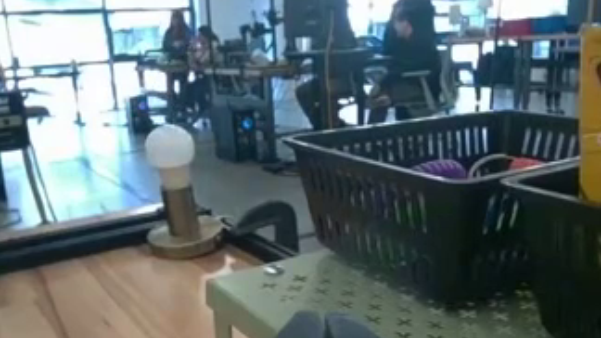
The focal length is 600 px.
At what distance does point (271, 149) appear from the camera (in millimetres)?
4120

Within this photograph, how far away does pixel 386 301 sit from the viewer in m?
0.226

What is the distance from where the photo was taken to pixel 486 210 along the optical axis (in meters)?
0.210

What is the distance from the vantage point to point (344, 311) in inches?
8.56

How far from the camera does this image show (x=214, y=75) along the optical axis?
13.875 ft

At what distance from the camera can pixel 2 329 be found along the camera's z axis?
1.725 feet

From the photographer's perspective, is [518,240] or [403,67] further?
[403,67]

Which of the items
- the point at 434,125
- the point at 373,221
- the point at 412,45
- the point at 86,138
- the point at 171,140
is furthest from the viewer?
the point at 86,138

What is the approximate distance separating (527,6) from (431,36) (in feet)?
3.470

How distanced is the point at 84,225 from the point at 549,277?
68.1 cm

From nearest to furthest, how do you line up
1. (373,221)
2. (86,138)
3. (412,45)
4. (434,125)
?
1. (373,221)
2. (434,125)
3. (412,45)
4. (86,138)

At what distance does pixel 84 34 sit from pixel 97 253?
3.848 m

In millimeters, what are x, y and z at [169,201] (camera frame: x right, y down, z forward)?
(-162, 41, 734)

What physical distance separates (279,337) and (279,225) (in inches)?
27.06

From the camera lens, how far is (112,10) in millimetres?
4266

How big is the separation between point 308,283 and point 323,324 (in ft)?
0.490

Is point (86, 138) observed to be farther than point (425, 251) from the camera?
Yes

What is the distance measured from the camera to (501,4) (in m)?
4.124

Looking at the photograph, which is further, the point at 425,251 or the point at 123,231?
the point at 123,231

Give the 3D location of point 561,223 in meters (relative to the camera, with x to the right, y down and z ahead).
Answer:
(0.077, 0.017, 0.180)

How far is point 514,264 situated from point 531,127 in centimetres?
14.1

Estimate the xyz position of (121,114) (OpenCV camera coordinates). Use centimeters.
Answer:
(-129.1, -38.6, 432.4)

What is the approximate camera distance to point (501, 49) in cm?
414.5
